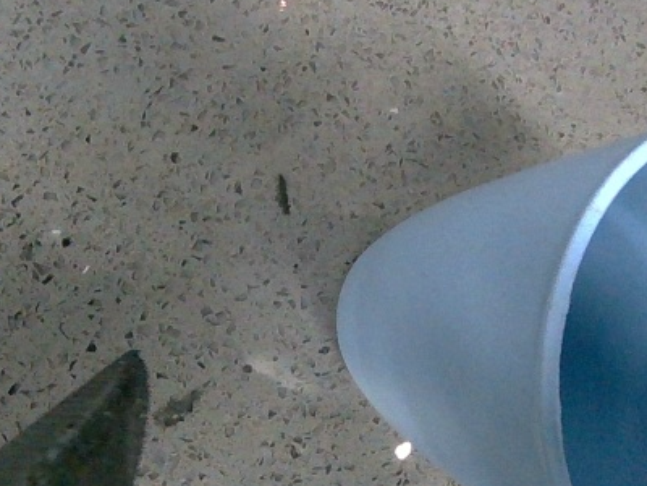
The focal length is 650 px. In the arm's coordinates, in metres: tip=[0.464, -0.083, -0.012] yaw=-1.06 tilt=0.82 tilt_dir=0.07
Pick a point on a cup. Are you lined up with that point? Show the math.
Cup: pixel (518, 349)
Spot straight below the gripper: (403, 377)
Gap right in the picture ~ 0.005 m
Gap up in the picture ~ 0.003 m
Picture right, in the arm's axes = (cos(yaw), sin(yaw)) = (cos(-1.06), sin(-1.06)) = (0.489, -0.872)
Picture up, in the arm's axes = (-sin(yaw), cos(yaw)) = (0.872, 0.489)
Move = gap right * picture right + gap up * picture up = 0.005 * (0.489, -0.872) + 0.003 * (0.872, 0.489) = (0.005, -0.003) m
New position = tip + move = (0.464, -0.083) + (0.005, -0.003) = (0.469, -0.086) m
Length of the move = sqrt(0.005**2 + (-0.003)**2) = 0.006 m
Lined up (within 0.02 m)? 0.006 < 0.02, so yes
